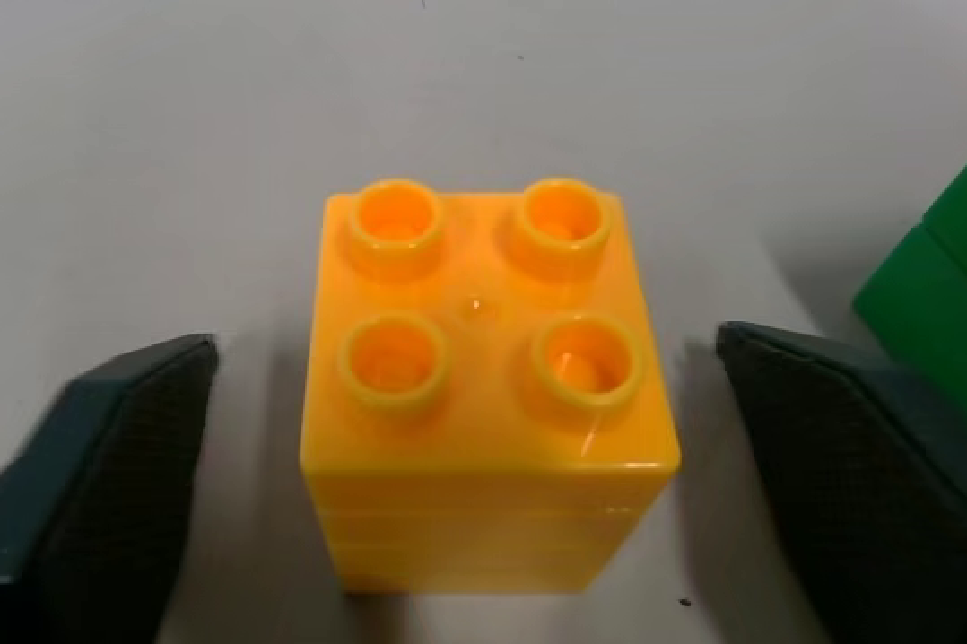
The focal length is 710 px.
The green cube located at (930, 268) appears at a camera distance of 0.091 m.
The yellow-orange cube located at (481, 404) appears at a camera distance of 0.065 m.
In reality, the yellow-orange cube located at (481, 404) is 0.033 m wide.
The yellow-orange cube located at (481, 404) lies at a distance from the green cube located at (930, 268) of about 0.068 m.
